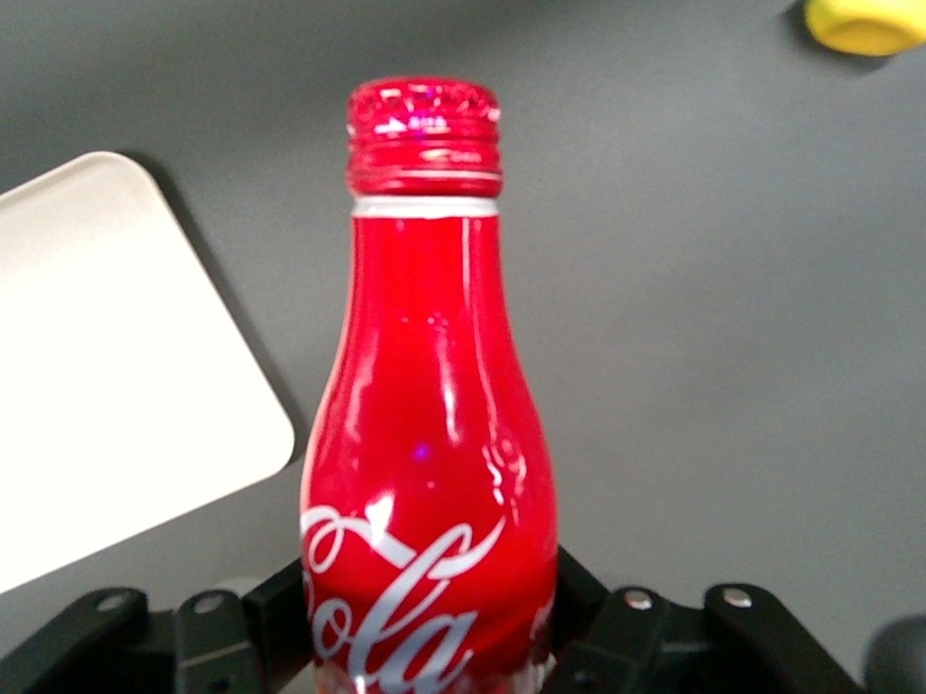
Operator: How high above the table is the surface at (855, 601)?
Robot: 0.0cm
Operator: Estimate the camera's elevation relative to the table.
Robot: 42.5cm
